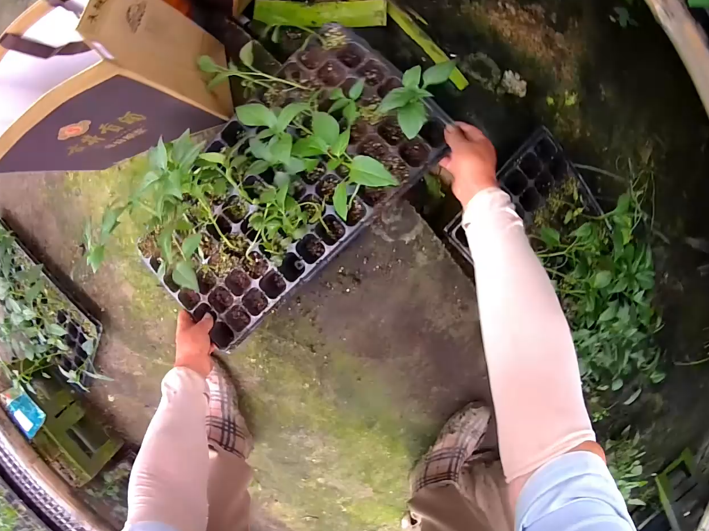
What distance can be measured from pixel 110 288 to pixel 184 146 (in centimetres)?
43.1

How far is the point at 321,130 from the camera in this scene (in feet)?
1.25

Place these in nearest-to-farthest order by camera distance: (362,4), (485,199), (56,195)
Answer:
(485,199), (362,4), (56,195)

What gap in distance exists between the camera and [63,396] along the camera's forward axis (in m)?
0.66

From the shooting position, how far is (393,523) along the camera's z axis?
2.484ft

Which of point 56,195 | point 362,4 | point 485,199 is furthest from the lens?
point 56,195

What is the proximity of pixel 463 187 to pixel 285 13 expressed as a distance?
18.95 inches

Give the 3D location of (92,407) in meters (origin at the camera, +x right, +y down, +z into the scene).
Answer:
(-0.716, 0.390, 0.705)

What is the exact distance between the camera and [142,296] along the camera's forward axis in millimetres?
626

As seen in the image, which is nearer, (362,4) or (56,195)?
(362,4)

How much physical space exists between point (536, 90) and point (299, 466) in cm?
95.9

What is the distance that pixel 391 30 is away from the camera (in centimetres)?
53.0

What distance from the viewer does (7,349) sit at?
0.48m

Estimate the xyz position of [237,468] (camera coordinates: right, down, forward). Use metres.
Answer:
(-0.185, 0.335, 0.482)

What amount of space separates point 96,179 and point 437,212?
693mm

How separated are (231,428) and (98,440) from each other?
0.55m

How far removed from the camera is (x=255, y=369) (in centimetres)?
64.5

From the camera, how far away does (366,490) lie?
717mm

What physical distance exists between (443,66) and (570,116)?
1.387 ft

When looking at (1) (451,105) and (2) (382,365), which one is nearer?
(1) (451,105)

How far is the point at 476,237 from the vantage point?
37.7 centimetres

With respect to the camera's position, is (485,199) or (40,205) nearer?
(485,199)

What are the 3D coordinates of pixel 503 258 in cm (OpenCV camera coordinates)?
(15.1, -0.8, 33.1)
